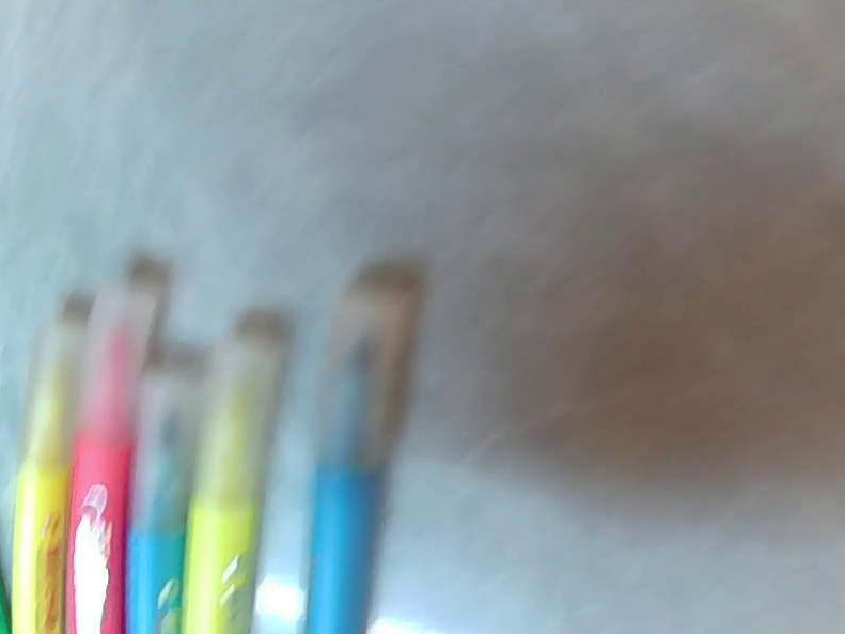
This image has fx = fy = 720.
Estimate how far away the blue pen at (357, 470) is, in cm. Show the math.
Actual size ~ 1.5 cm
Opposite edges: (319, 465), (383, 475)
Size in pixels = sqrt((383 - 319)**2 + (475 - 465)**2) = 65 px
Distance = focal length * actual size / size in pixels = 720 * 1.5 / 65 = 16.6 cm
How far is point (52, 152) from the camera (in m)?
0.153
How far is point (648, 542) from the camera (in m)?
0.156
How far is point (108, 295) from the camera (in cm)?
15.5
